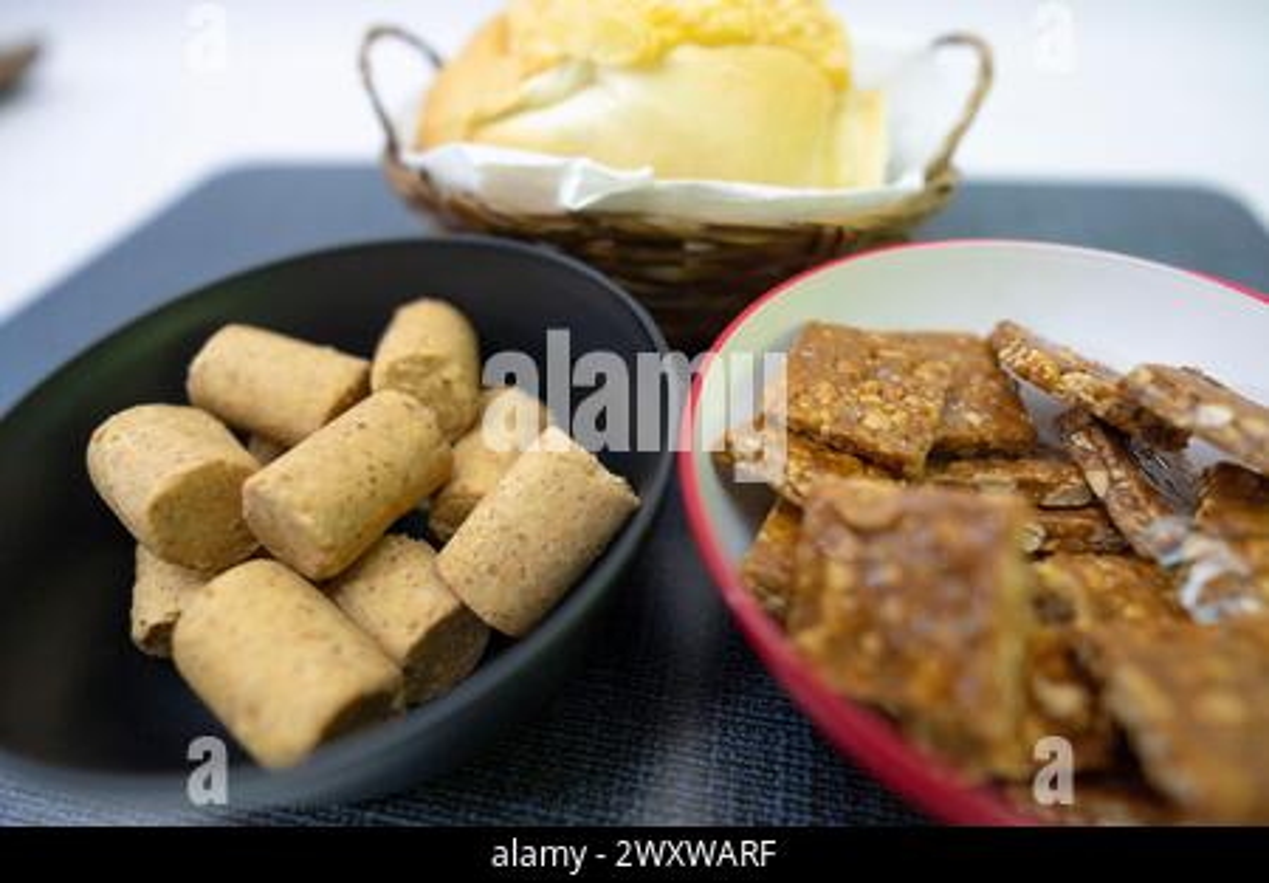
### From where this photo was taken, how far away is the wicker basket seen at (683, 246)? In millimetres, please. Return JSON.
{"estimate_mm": 317}

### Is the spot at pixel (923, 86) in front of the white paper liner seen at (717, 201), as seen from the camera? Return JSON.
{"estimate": false}

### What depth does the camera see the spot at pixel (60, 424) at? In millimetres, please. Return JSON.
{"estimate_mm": 281}

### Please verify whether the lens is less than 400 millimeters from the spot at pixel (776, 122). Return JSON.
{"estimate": true}

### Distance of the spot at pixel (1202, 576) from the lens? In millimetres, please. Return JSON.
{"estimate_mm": 231}

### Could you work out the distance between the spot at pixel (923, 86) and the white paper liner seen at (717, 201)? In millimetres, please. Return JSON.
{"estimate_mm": 109}

